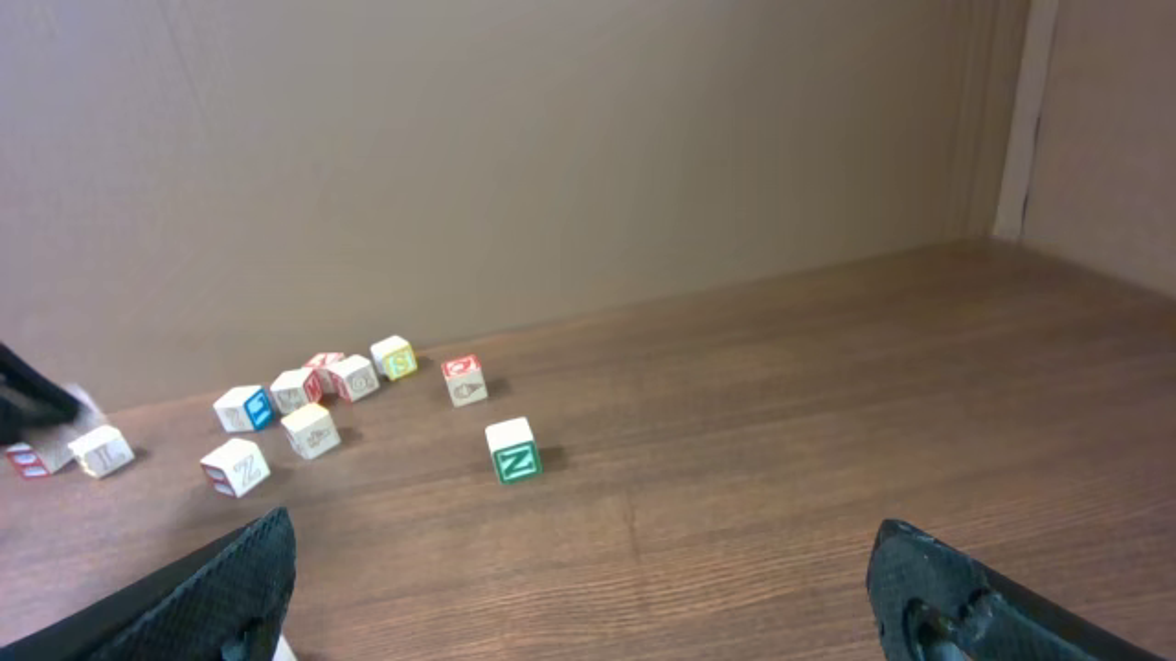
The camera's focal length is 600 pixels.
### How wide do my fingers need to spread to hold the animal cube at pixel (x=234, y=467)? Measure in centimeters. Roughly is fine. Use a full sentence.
Side to side, the width of the animal cube at pixel (x=234, y=467) is about 4 centimetres.

